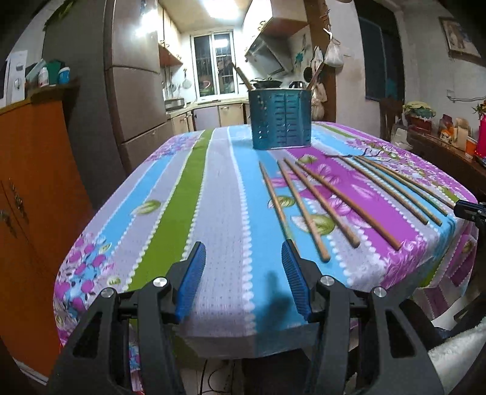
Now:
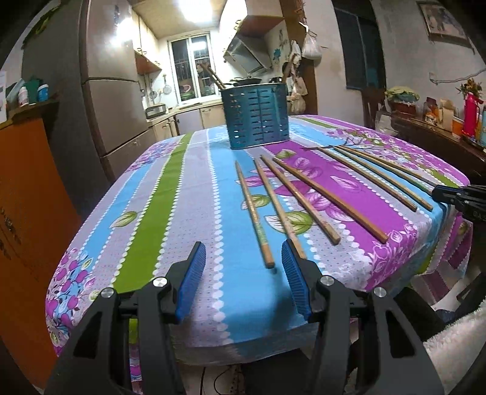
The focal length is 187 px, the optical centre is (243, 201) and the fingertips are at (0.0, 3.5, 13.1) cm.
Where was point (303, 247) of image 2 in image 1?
[326, 248]
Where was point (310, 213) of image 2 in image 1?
[332, 217]
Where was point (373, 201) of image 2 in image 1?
[389, 211]
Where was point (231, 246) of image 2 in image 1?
[259, 241]
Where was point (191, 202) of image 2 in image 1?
[217, 197]
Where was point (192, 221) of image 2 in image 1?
[218, 214]
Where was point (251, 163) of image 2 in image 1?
[274, 164]
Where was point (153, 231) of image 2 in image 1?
[178, 221]
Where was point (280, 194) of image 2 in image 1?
[304, 196]
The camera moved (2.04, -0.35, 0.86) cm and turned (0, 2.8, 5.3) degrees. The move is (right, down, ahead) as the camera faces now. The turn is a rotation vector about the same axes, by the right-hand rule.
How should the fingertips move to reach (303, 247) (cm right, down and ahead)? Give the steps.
Match in image 1: (326, 248)
Lens distortion: too large to triangulate
Depth by eye ≈ 14.6 cm
Right of the camera ≈ 4.9 cm
Down from the camera ≈ 3.9 cm
From the fingertips = (right, down, depth) - fingertips = (4.9, 3.9, 14.6) - (0.0, 3.5, 13.1) = (4.9, 0.4, 1.5) cm
If I closed now, would that point be between the fingertips? maybe
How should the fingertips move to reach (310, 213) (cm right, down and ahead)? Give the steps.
Match in image 1: (332, 217)
Lens distortion: too large to triangulate
Depth by eye ≈ 18.0 cm
Right of the camera ≈ 6.7 cm
Down from the camera ≈ 1.2 cm
From the fingertips = (right, down, depth) - fingertips = (6.7, 1.2, 18.0) - (0.0, 3.5, 13.1) = (6.7, -2.3, 4.9) cm
If I closed now, would that point be between the fingertips? no
